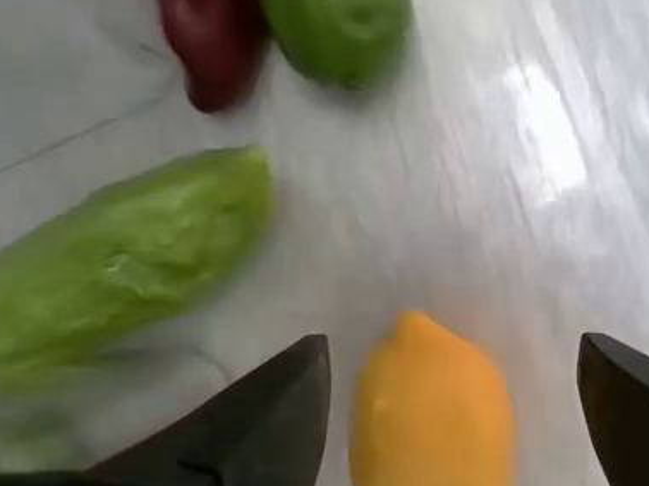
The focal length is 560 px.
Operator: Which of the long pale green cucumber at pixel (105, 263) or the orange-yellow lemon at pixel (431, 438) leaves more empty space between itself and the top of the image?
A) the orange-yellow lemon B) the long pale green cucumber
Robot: A) the orange-yellow lemon
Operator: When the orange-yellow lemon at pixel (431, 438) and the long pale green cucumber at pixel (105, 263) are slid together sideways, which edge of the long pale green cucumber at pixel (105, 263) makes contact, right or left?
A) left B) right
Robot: B) right
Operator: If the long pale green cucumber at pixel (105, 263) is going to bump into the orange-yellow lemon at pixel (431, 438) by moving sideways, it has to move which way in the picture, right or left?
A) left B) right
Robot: B) right
